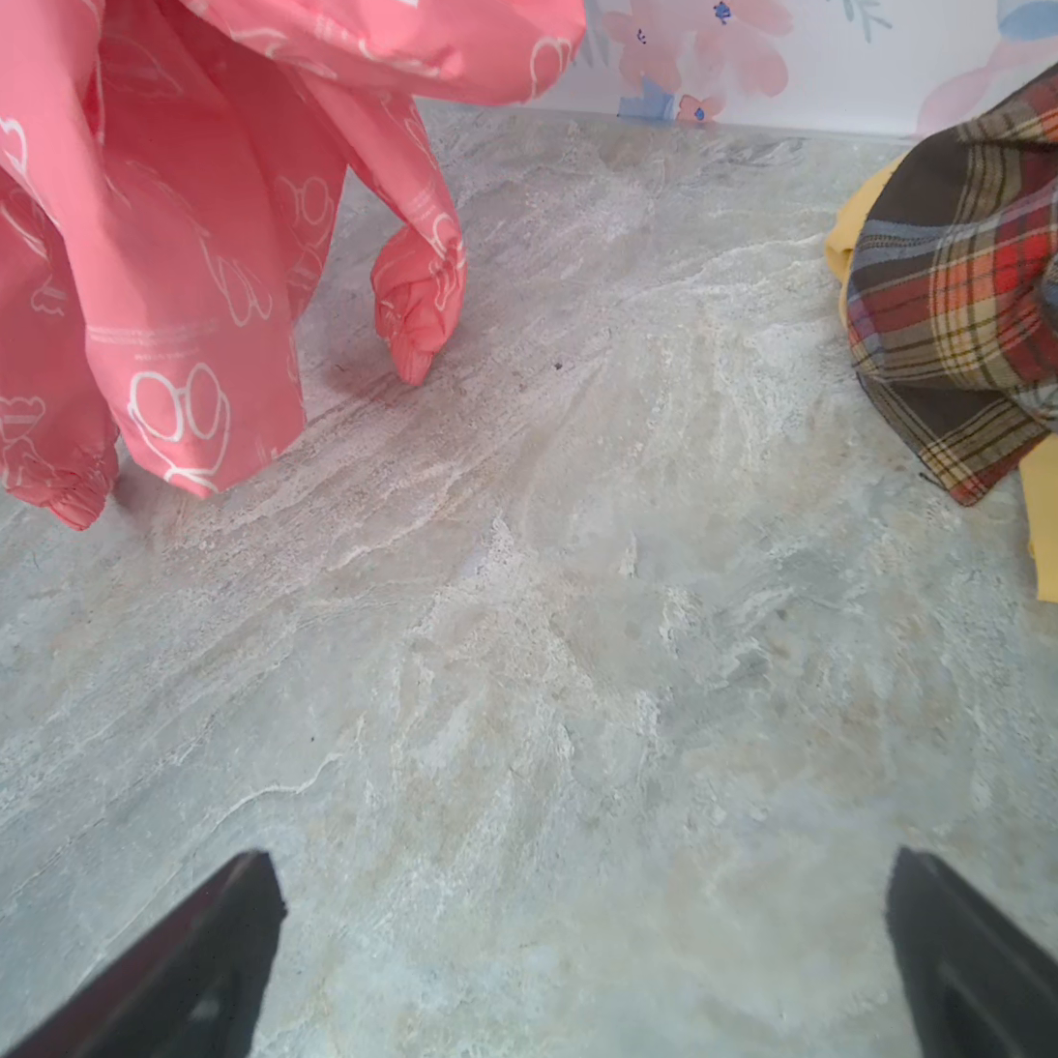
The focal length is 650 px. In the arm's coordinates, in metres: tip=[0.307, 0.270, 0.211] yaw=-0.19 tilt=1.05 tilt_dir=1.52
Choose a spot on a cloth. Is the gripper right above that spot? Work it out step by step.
Cloth: pixel (87, 164)
Spot straight below the gripper: (697, 930)
Offset right in the picture ≈ -0.150 m
Offset up in the picture ≈ 0.190 m
Picture right, in the arm's axes = (cos(yaw), sin(yaw)) = (cos(-0.19), sin(-0.19)) = (0.982, -0.189)
Picture up, in the arm's axes = (-sin(yaw), cos(yaw)) = (0.189, 0.982)
Move = offset right × picture right + offset up × picture up = -0.150 × (0.982, -0.189) + 0.190 × (0.189, 0.982) = (-0.111, 0.215) m
Goal = tip + move = (0.307, 0.270) + (-0.111, 0.215) = (0.196, 0.485) m
Distance to move = √((-0.111)² + 0.215²) = 0.242 m
Lined up (within 0.02 m)? 0.242 ≥ 0.02, so no
